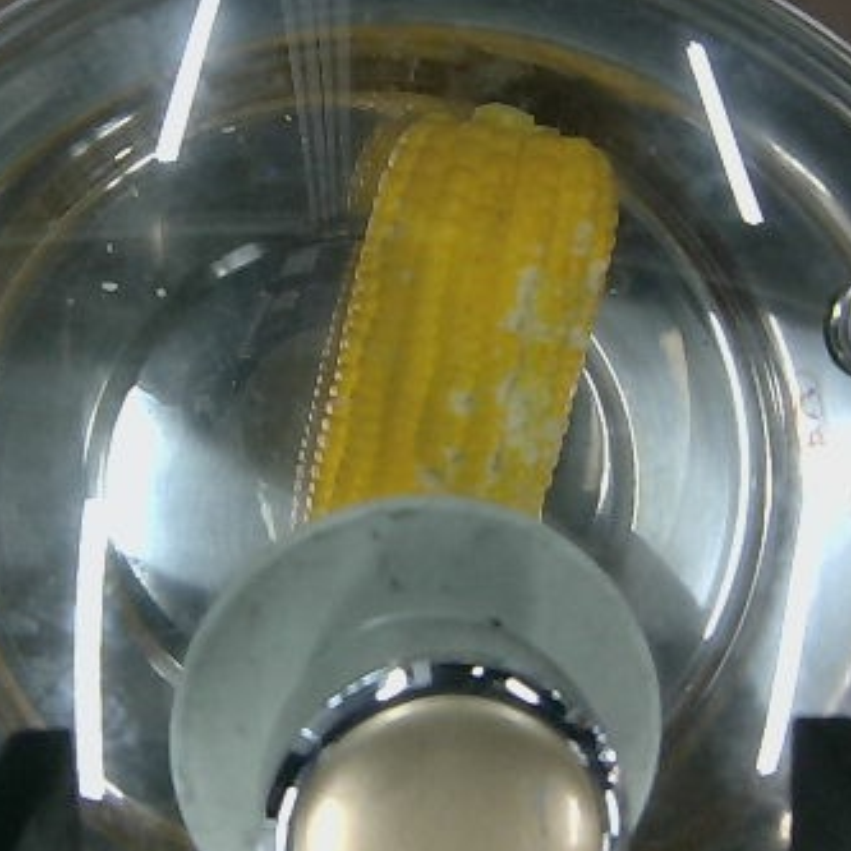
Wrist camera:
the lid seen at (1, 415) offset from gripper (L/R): 3.5 inches to the left
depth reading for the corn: 9.1 inches
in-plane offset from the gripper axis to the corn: 0.6 inches to the right; 2.4 inches up
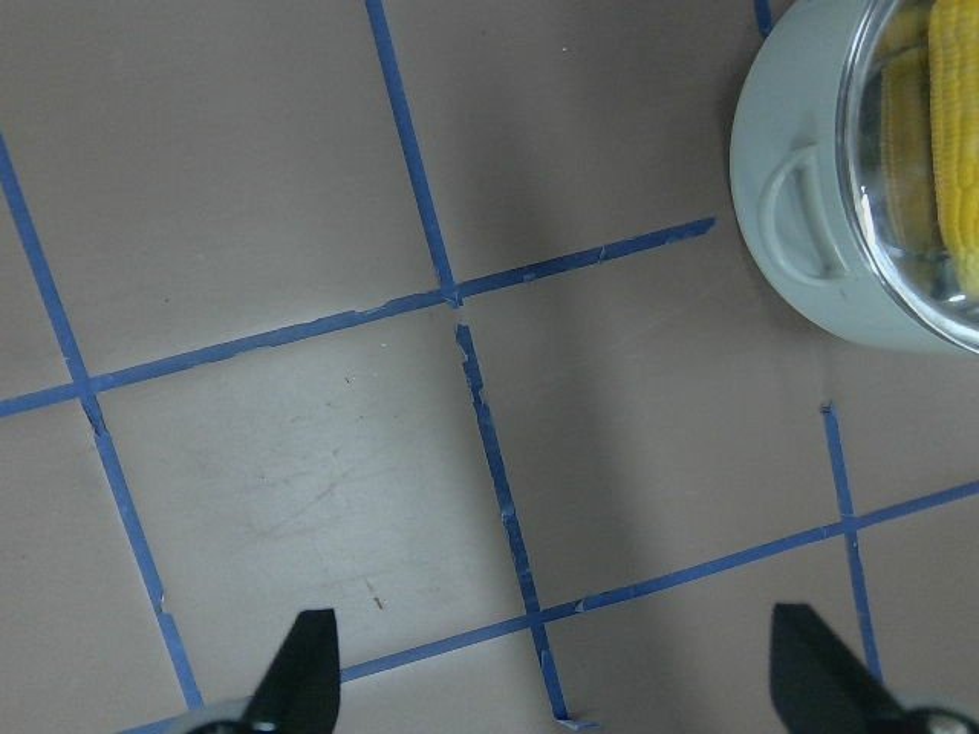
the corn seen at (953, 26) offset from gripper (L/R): 9.5 inches to the right
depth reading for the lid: 17.3 inches
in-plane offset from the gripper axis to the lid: 9.5 inches to the right; 6.9 inches up
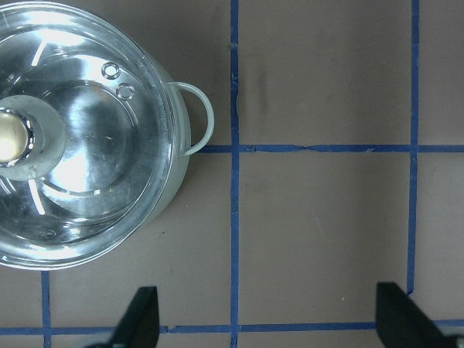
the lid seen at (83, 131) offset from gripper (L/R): 7.3 inches to the left
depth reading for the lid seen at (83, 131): 15.8 inches
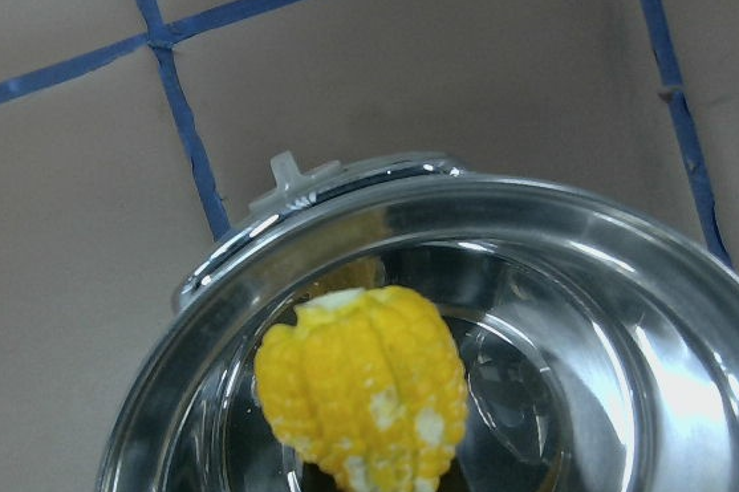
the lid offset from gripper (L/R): 4.0 inches to the right
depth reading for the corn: 5.4 inches
